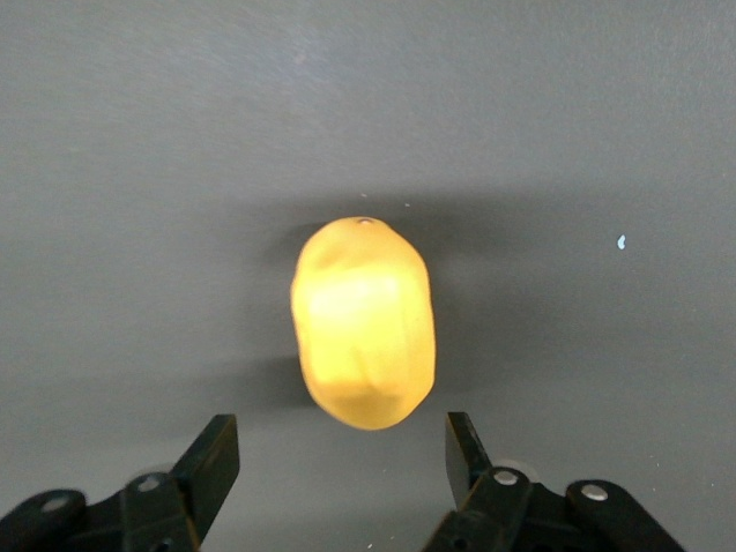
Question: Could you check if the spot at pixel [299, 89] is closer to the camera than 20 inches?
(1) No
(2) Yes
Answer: 2

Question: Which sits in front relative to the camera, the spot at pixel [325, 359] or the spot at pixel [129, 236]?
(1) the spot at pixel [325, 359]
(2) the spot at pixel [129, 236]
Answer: 1

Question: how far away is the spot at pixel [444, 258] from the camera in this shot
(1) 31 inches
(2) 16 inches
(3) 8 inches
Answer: 3

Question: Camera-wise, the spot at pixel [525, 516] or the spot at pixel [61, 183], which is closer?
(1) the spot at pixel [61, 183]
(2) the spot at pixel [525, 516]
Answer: 2

